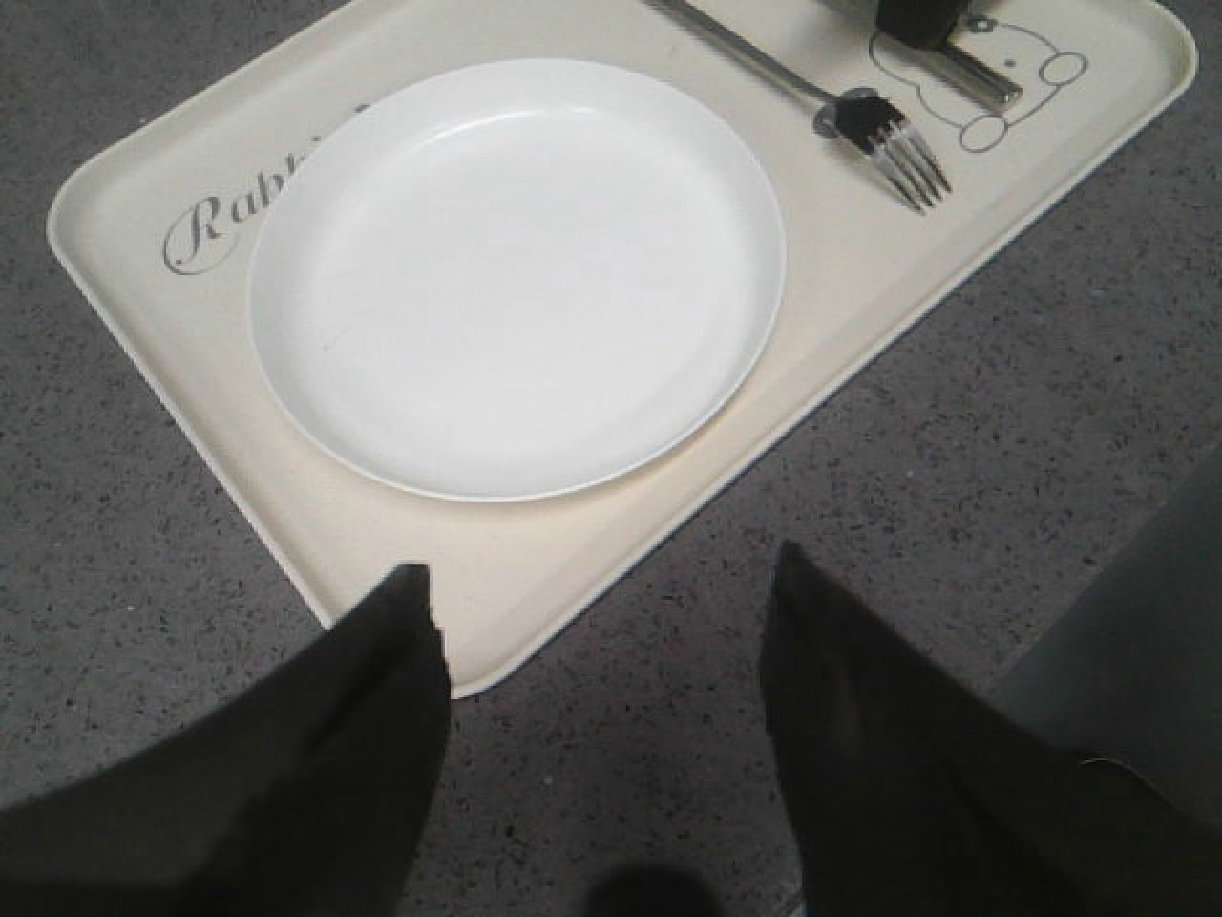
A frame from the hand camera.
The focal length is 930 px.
| depth of the fork | 34.4 centimetres |
| range the white plate near (520, 272) to the fork near (860, 115) | 13.7 centimetres |
| the white plate measured width | 18.5 centimetres |
